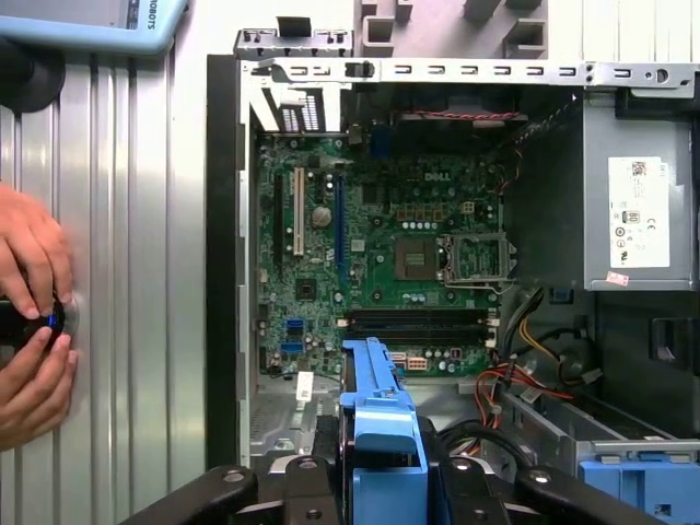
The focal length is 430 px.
Please estimate the real-world length of the white sticker at <640, 237>, taking its longest visible dimension. Roughly is fine.
Answer: around 3 inches
Would the white sticker at <640, 237> go between two walls 1.2 inches apart?
Answer: no
